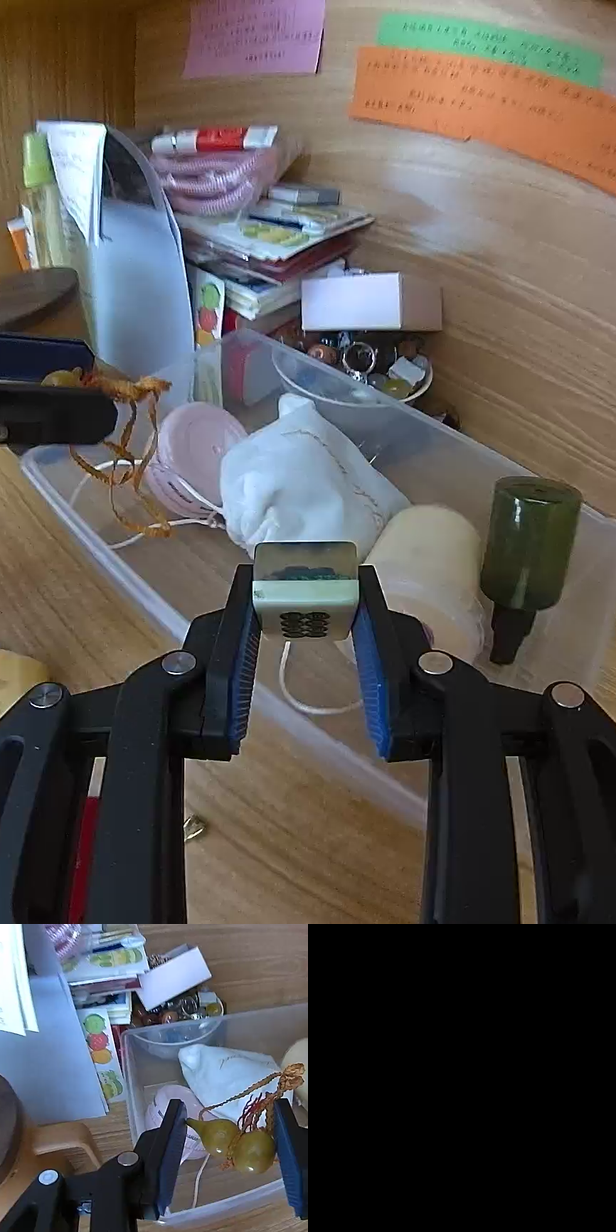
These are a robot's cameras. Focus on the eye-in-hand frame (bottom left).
### Find the depth of point x=213, y=1141. Roughly is fine. Tell me briefly.
The camera is 4 inches from point x=213, y=1141.

### How far away from the viewer does point x=26, y=1106 sit? Roughly is fine. Tell me briefly.
10 inches from the camera.

### I'm checking: point x=178, y=1111 further than 10 inches from the camera? Return a boolean.
false

### Depth to point x=255, y=964, please. Roughly is fine. Tell me briefly.
The camera is 13 inches from point x=255, y=964.

